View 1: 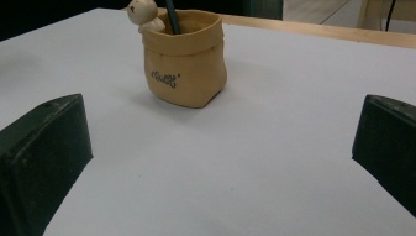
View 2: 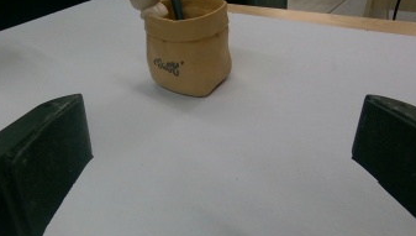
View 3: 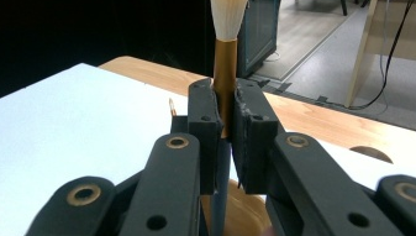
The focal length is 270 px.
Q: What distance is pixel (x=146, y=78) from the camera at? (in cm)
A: about 52.8 cm
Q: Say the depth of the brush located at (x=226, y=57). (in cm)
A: about 9.8 cm
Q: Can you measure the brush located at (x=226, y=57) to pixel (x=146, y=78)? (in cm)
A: about 45.2 cm
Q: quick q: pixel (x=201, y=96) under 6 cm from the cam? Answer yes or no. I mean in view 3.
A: no
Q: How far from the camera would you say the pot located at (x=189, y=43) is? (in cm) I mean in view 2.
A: about 22.5 cm
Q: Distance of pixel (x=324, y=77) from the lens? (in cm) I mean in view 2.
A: about 26.2 cm
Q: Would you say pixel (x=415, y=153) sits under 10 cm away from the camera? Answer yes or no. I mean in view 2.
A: yes
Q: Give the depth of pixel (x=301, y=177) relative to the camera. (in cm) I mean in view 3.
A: about 6.2 cm
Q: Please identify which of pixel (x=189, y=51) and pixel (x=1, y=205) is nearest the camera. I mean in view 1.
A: pixel (x=1, y=205)
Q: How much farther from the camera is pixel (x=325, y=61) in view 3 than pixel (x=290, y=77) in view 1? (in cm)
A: 172.1 cm
